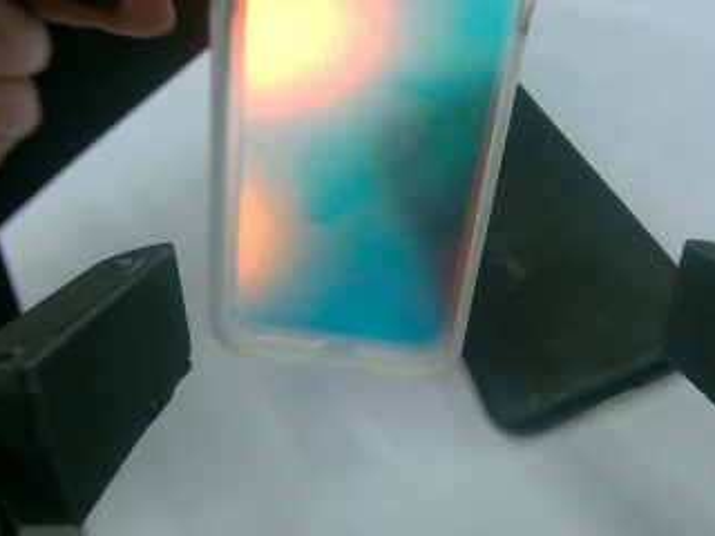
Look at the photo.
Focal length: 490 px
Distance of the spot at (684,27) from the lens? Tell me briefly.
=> Approximately 0.214 m.
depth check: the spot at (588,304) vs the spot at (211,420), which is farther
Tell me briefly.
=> The spot at (211,420), I'd say.
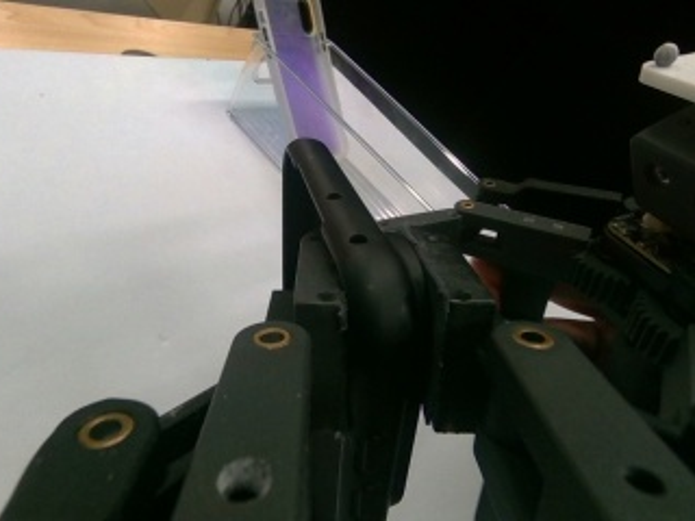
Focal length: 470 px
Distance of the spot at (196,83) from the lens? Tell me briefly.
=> Approximately 0.412 m.
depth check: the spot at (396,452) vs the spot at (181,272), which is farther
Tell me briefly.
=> The spot at (181,272), I'd say.
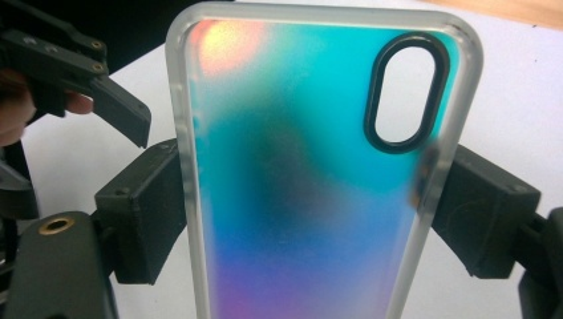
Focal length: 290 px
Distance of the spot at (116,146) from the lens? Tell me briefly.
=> Approximately 0.332 m.
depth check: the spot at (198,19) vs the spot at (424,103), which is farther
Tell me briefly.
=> The spot at (424,103), I'd say.
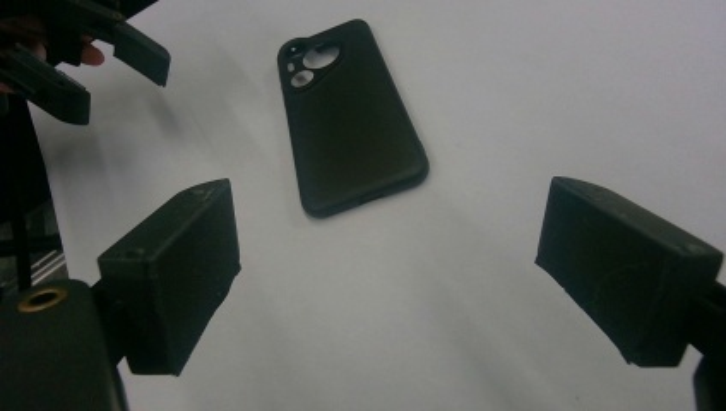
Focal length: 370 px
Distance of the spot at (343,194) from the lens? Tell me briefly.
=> Approximately 0.211 m.
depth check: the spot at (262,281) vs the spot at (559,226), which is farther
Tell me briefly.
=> The spot at (262,281), I'd say.
